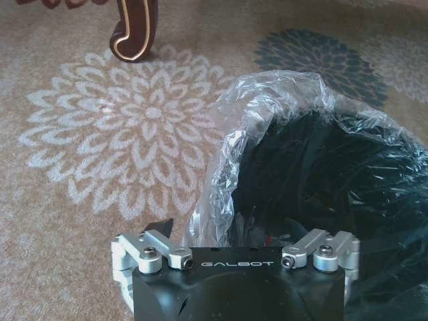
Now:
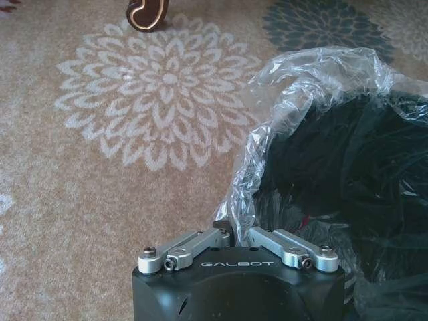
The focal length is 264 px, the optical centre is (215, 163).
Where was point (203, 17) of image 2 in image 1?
[192, 49]
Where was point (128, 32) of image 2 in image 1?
[110, 62]
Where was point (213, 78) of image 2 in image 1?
[201, 113]
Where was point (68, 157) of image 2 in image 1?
[27, 203]
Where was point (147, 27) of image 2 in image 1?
[132, 58]
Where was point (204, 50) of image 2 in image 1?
[192, 83]
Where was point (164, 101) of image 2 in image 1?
[145, 137]
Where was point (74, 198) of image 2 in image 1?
[28, 254]
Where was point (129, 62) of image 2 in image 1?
[109, 94]
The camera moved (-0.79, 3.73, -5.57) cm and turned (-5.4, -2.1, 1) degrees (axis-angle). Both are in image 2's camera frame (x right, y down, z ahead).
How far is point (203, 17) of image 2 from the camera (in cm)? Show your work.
Same point in image 1: (192, 49)
Lens distortion: small
Corrected for the turn = (192, 49) rotated by (5.4, 2.1, -1) degrees = (199, 19)
Shift in x = 199 − 203 = -4 px, too small to triangulate
Depth ≈ 68.4 cm
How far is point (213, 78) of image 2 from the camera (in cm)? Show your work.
Same point in image 1: (201, 113)
Lens distortion: small
Corrected for the turn = (201, 113) rotated by (5.4, 2.1, -1) degrees = (209, 87)
Shift in y = 87 − 78 = 9 px, too small to triangulate
Depth ≈ 59.3 cm
